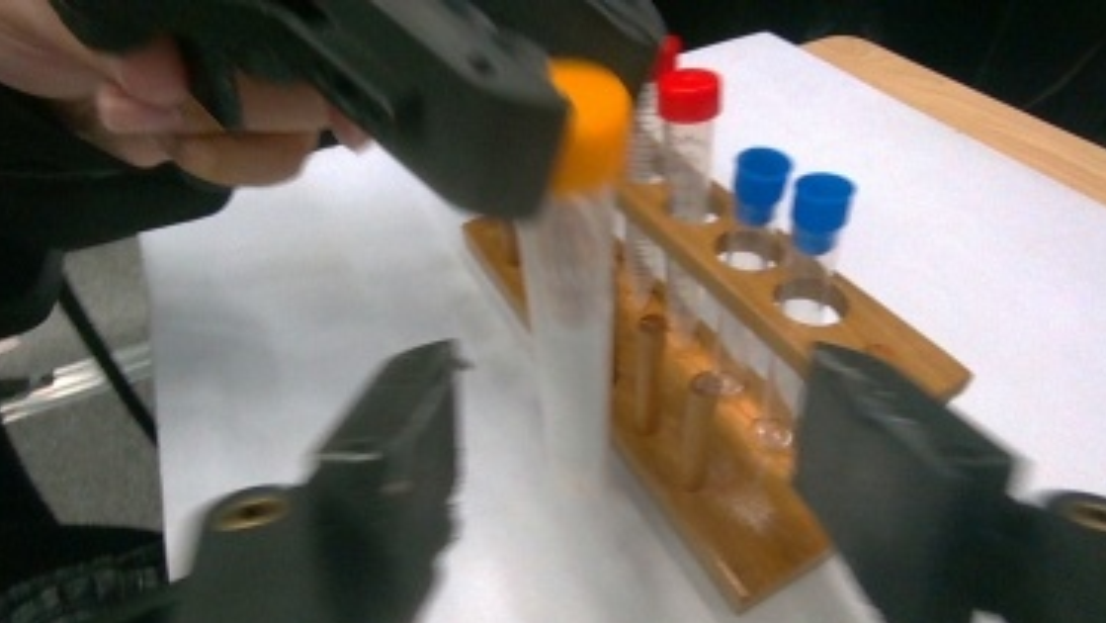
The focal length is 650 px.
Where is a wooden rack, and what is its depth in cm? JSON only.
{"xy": [713, 476], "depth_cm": 24.0}
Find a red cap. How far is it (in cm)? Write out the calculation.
Location: (686, 84)
Edge pixels: (659, 96), (719, 96)
Size in the image = 719 − 659 = 60 px
Physical size ≈ 1.9 cm
Distance = focal length × physical size / size in the image = 650 × 1.9 / 60 = 20.6 cm
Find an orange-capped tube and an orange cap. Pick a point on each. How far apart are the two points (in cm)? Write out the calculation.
Orange-capped tube: pixel (564, 232), depth ≈ 11.0 cm
Orange cap: pixel (591, 155), depth ≈ 9.6 cm
Gap in the image plane ≈ 1.0 cm
Depth gap = 11.0 − 9.6 = 1.4 cm
Distance = √(gap in the image plane² + depth gap²) = √(1.0² + 1.4²) = 1.7 cm
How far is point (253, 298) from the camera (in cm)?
34.6
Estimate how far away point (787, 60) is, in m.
0.508
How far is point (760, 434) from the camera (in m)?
0.250
